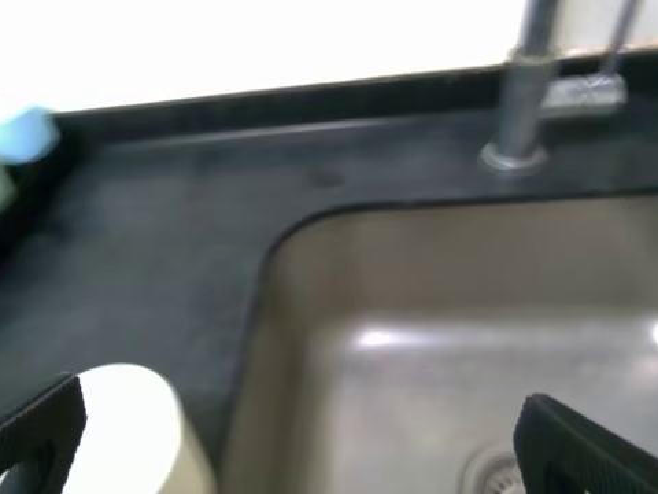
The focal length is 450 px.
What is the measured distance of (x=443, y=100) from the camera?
479 millimetres

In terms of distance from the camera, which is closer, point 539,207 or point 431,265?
point 539,207

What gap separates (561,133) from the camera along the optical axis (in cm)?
44.2

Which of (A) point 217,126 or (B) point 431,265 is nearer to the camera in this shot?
(B) point 431,265

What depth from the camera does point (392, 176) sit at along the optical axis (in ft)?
1.407

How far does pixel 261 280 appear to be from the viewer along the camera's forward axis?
35.6cm

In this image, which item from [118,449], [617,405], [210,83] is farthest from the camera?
[210,83]

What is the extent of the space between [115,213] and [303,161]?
0.200 metres

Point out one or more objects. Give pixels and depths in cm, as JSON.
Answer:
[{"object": "white cup", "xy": [133, 428], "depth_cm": 19.0}]

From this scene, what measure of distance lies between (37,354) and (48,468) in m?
0.308

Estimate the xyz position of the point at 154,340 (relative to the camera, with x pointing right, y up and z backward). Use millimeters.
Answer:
(-131, -70, -327)

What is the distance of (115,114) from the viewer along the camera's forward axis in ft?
1.658

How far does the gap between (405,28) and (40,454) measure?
46.8 centimetres

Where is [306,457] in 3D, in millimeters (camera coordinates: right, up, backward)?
(-21, -192, -405)

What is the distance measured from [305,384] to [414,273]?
15.6 centimetres

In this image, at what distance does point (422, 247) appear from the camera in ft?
1.427

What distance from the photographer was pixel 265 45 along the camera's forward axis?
464mm

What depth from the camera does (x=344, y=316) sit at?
1.604 feet
